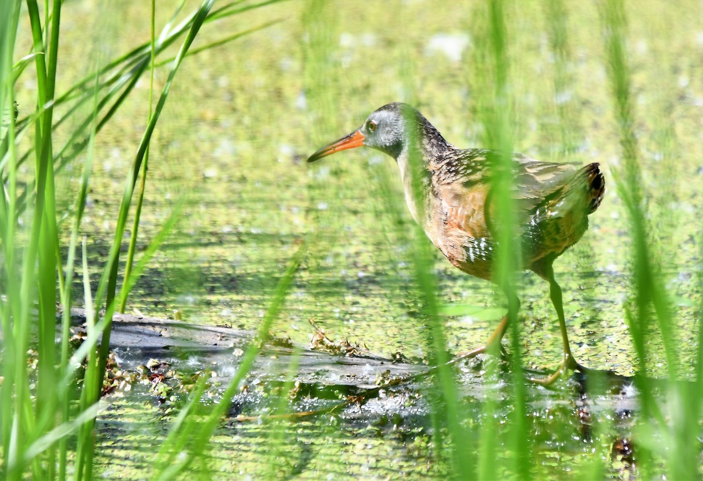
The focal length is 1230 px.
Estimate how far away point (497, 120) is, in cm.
47.6
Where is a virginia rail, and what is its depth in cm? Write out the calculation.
Pixel: (470, 206)
Opposite edges: (365, 122), (584, 368)
Apparent size = √((584 − 365)² + (368 − 122)²) = 329 px
Real size ≈ 21.5 cm
Depth = focal length × real size / apparent size = 1230 × 21.5 / 329 = 80.4 cm
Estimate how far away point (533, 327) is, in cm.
90.0
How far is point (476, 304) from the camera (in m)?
0.934
